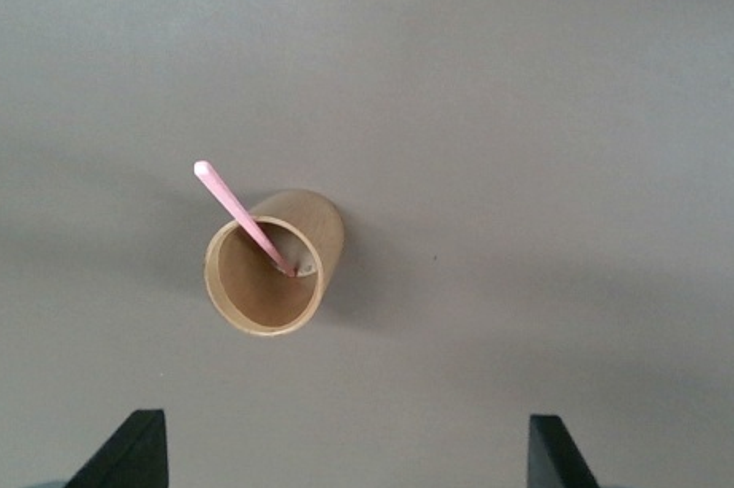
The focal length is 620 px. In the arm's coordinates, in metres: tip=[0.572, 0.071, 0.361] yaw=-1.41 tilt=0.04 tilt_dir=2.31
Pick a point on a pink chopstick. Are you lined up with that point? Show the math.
Pink chopstick: at (210, 178)
Spot straight below the gripper: (392, 215)
Offset right in the picture ≈ -0.088 m
Offset up in the picture ≈ 0.051 m
Picture right, in the arm's axes = (cos(yaw), sin(yaw)) = (cos(-1.41), sin(-1.41)) = (0.160, -0.987)
Picture up, in the arm's axes = (-sin(yaw), cos(yaw)) = (0.987, 0.160)
Move = offset right × picture right + offset up × picture up = -0.088 × (0.160, -0.987) + 0.051 × (0.987, 0.160) = (0.036, 0.095) m
Target = tip + move = (0.572, 0.071) + (0.036, 0.095) = (0.608, 0.166) m
Distance to move = √(0.036² + 0.095²) = 0.102 m
Lined up (within 0.02 m)? 0.102 ≥ 0.02, so no
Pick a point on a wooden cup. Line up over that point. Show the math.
Wooden cup: at (268, 304)
Spot straight below the gripper: (392, 215)
Offset right in the picture ≈ -0.090 m
Offset up in the picture ≈ -0.054 m
Picture right, in the arm's axes = (cos(yaw), sin(yaw)) = (cos(-1.41), sin(-1.41)) = (0.160, -0.987)
Picture up, in the arm's axes = (-sin(yaw), cos(yaw)) = (0.987, 0.160)
Move = offset right × picture right + offset up × picture up = -0.090 × (0.160, -0.987) + (-0.054) × (0.987, 0.160) = (-0.068, 0.080) m
Target = tip + move = (0.572, 0.071) + (-0.068, 0.080) = (0.504, 0.151) m
Distance to move = √((-0.068)² + 0.080²) = 0.105 m
Lined up before the move (within 0.02 m)? 0.105 ≥ 0.02, so no
